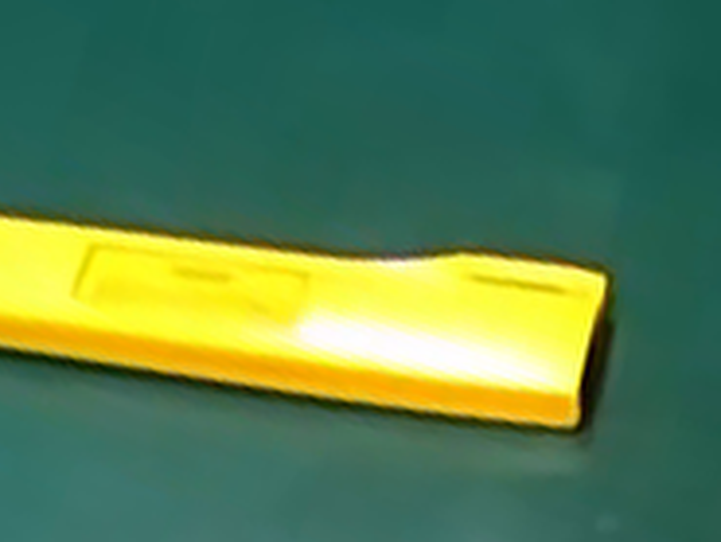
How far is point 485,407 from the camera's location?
29.9cm

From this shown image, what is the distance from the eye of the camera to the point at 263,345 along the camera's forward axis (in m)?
0.304

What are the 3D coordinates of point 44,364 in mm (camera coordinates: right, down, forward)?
(-42, 13, 319)

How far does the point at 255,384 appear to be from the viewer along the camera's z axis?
1.010ft

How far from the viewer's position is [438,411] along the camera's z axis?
0.301m

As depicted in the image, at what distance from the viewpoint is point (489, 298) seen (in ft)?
1.007

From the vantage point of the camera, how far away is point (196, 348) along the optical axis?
1.010ft

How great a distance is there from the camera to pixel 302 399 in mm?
308

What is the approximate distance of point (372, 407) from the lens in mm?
305

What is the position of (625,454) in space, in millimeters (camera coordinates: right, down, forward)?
(34, 24, 297)

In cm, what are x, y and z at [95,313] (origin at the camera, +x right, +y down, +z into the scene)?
(-3.4, 0.6, 31.0)

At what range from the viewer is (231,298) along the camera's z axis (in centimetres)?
30.9
